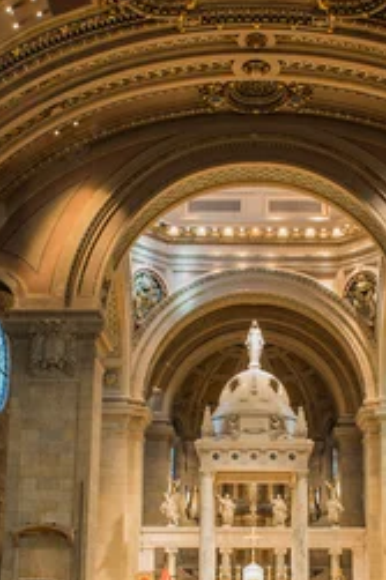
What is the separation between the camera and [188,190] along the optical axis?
3145cm

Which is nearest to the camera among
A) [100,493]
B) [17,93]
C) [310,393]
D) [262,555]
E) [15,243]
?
[17,93]

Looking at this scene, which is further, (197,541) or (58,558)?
(197,541)

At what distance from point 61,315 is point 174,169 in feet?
16.8

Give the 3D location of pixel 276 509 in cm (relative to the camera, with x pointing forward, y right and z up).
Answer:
(3522, 290, -767)

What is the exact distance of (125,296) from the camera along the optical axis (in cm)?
3753

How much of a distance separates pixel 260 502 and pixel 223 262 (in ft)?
37.8

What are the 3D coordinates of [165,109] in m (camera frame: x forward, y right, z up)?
(27.36, -0.70, 4.65)

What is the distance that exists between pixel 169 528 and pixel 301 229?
1323cm

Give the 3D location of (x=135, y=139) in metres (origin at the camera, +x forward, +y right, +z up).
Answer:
(27.95, -1.52, 3.96)

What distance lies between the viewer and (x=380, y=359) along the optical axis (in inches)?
1491

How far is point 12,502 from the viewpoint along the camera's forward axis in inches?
1019

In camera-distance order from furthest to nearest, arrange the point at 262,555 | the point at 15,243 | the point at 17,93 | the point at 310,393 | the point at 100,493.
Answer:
1. the point at 310,393
2. the point at 262,555
3. the point at 100,493
4. the point at 15,243
5. the point at 17,93

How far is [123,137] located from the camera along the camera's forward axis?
91.7 ft

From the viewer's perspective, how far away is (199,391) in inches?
2062

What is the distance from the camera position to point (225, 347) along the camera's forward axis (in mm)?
50291

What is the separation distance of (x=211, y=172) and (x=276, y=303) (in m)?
13.2

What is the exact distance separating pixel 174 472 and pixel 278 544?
16204 mm

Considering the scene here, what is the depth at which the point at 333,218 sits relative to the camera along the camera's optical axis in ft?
138

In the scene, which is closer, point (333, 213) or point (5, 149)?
point (5, 149)

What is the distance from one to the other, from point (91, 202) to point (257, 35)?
679cm

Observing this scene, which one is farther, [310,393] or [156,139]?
[310,393]

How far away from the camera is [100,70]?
23.6m
